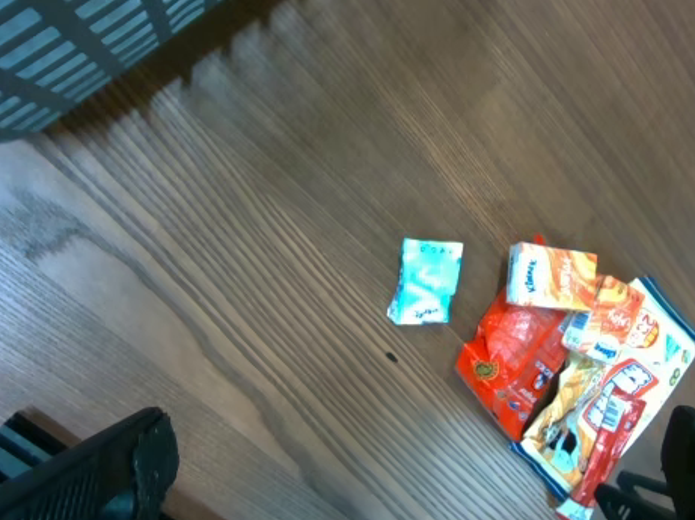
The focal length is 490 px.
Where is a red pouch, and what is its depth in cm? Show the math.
Position in the image: (511, 359)
Opposite edges: (473, 339), (550, 382)
Apparent size = √((550 − 473)² + (382 − 339)²) = 88 px
Real size ≈ 8.4 cm
Distance from the camera = focal length × real size / apparent size = 490 × 8.4 / 88 = 46.8 cm
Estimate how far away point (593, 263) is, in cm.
41.8
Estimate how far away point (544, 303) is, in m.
0.40
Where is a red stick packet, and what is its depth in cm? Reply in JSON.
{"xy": [624, 407], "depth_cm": 48.7}
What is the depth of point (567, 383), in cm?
45.7
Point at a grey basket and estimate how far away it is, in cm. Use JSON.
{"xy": [35, 42], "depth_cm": 20.4}
